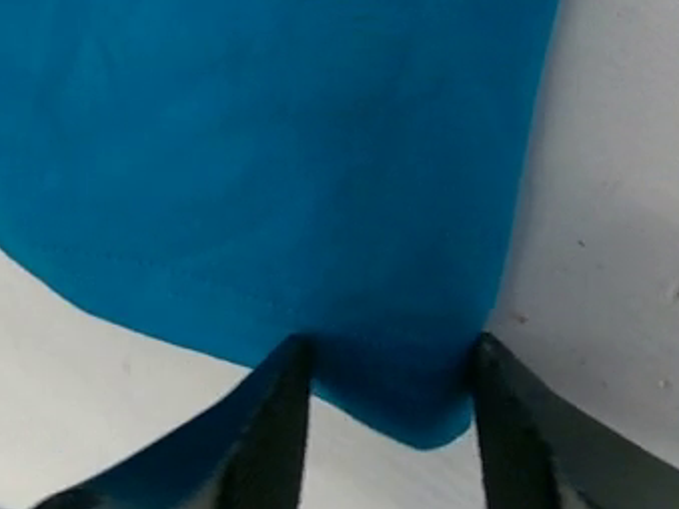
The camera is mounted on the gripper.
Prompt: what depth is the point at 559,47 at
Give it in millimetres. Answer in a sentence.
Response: Measured from the camera, the point at 559,47 is 116 millimetres away.

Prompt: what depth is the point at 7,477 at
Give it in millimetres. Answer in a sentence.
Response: Measured from the camera, the point at 7,477 is 250 millimetres away.

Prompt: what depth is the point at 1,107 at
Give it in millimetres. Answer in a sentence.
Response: Measured from the camera, the point at 1,107 is 151 millimetres away.

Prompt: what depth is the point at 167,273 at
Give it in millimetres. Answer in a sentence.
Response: Measured from the camera, the point at 167,273 is 157 millimetres away.

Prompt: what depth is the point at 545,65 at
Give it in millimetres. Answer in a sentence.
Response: Measured from the camera, the point at 545,65 is 118 millimetres away.

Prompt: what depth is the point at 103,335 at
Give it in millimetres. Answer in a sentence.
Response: Measured from the camera, the point at 103,335 is 196 millimetres away.

